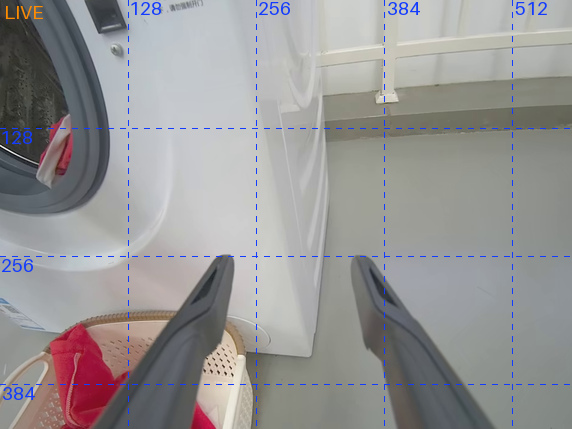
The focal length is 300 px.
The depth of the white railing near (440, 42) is 101.7 centimetres.
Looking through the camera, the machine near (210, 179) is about 26.4 centimetres away.
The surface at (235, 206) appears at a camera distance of 27.8 centimetres.
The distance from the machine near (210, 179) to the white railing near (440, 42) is 108.5 centimetres.
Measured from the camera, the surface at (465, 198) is 75.3 centimetres away.
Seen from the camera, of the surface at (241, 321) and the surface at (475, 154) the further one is the surface at (475, 154).
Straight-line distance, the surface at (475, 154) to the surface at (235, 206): 89.4 centimetres.
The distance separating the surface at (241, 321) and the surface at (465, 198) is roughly 64.8 centimetres.
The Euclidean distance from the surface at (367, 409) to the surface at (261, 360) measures 18.3 centimetres.
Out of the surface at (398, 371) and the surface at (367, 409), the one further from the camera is the surface at (367, 409).
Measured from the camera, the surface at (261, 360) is 48.8 centimetres away.
